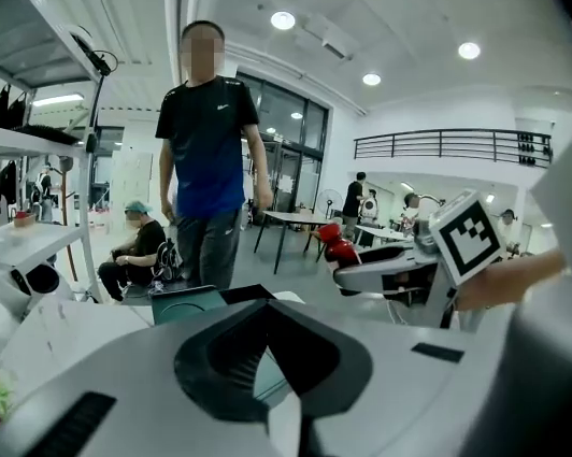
Of the box at (184, 301) and the bottle at (340, 247), the lower depth value goes to the bottle.
Out of the point at (345, 261) and the point at (374, 141), closest to the camera is the point at (345, 261).
Seen from the camera, the point at (116, 210) lies at a depth of 2.5 m.
